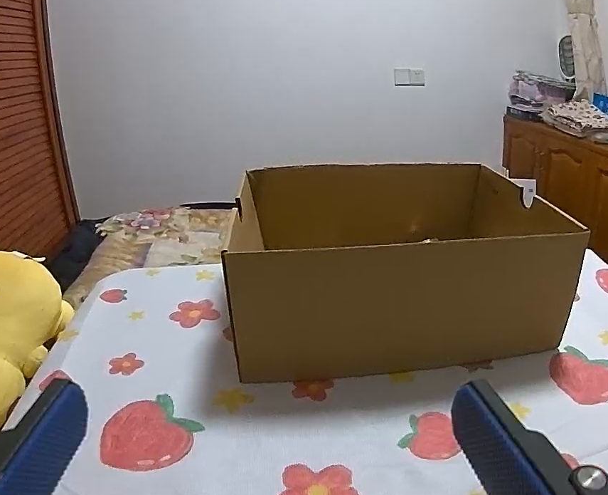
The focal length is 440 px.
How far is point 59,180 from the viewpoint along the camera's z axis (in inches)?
47.06

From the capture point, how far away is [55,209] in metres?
1.156

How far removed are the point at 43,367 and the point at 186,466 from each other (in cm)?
19.8

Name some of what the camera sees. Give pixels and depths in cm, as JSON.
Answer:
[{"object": "strawberry-and-flower cloth", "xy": [317, 489], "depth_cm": 25.4}, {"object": "open brown box", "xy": [404, 312], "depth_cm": 33.1}]

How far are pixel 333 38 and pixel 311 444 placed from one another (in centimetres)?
213.2

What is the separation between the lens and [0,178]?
0.857 m

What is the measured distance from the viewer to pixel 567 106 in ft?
5.920

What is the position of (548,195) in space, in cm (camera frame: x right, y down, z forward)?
(123.5, -26.4, 194.4)

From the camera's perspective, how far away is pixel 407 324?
0.335m

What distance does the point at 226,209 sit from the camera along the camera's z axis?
5.176ft

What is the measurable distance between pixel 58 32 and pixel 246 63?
1045mm

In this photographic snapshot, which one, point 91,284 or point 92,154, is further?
point 92,154

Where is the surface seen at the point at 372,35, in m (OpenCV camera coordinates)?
(0.367, -1.088, 2.056)

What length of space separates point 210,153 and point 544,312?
2.084 metres

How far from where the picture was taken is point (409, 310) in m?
0.329

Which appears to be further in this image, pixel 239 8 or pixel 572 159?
pixel 239 8

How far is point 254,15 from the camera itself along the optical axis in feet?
6.424
